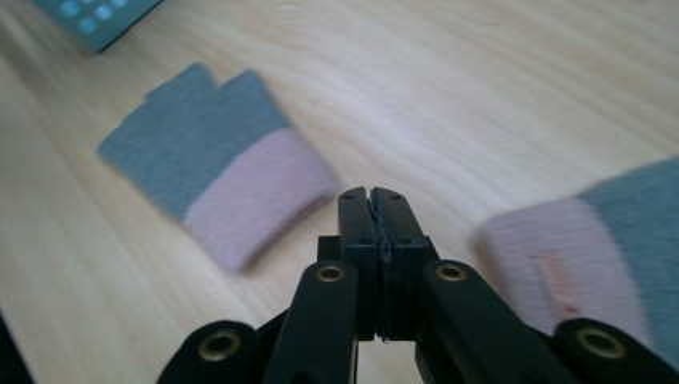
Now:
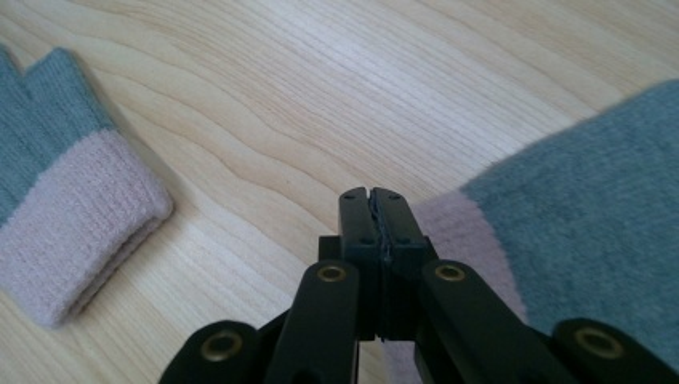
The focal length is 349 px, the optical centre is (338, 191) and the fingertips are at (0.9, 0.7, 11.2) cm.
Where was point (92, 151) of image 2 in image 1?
[279, 142]
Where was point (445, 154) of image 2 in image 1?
[559, 171]
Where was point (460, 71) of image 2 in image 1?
[571, 111]
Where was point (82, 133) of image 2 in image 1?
[270, 129]
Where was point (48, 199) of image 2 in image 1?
[244, 173]
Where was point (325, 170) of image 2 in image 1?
[459, 176]
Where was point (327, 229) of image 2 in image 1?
[459, 221]
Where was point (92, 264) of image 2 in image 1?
[276, 224]
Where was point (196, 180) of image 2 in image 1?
[351, 173]
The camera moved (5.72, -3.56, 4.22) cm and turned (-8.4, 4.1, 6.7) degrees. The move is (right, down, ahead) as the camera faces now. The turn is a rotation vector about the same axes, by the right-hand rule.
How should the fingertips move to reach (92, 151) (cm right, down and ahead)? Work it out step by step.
Match in image 1: (279, 142)
Lens distortion: small
Corrected for the turn = (279, 142) rotated by (8.4, -4.1, -6.7) degrees = (242, 96)
Disparity in x = 242 - 92 = 150 px
Pixels from centre = 242 - 338 = -96 px
Depth = (focal length × move right - pixels from centre × move ahead) / disparity = (349 × 5.72 - (-96) × 4.22) / 150 = (1996.28 - (-405.12)) / 150 = 2401.4 / 150 = 16.0 cm
Right of the camera = (x - centre x) × depth / focal length = (92 - 338) × 16.0 / 349 = -11.3 cm
Down from the camera = (y - centre y) × depth / focal length = (151 - 191) × 16.0 / 349 = -1.8 cm
Offset = (right, down, depth) - fingertips = (-11.3, -1.8, 16.0) - (0.9, 0.7, 11.2) = (-12.2, -2.5, 4.8) cm
Would the fingertips close on that exact spot? no
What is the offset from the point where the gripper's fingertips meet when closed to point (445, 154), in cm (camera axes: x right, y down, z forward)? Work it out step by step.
Match in image 1: (559, 171)
Lens distortion: small
Corrected for the turn = (559, 171) rotated by (8.4, -4.1, -6.7) degrees = (524, 97)
Disparity in x = 524 - 445 = 79 px
Pixels from centre = 524 - 338 = 186 px
Depth = (focal length × move right - pixels from centre × move ahead) / disparity = (349 × 5.72 - 186 × 4.22) / 79 = (1996.28 - 784.92) / 79 = 1211.36 / 79 = 15.3 cm
Right of the camera = (x - centre x) × depth / focal length = (445 - 338) × 15.3 / 349 = 4.7 cm
Down from the camera = (y - centre y) × depth / focal length = (154 - 191) × 15.3 / 349 = -1.6 cm
Offset = (right, down, depth) - fingertips = (4.7, -1.6, 15.3) - (0.9, 0.7, 11.2) = (3.8, -2.3, 4.1) cm
Would the fingertips close on that exact spot? no
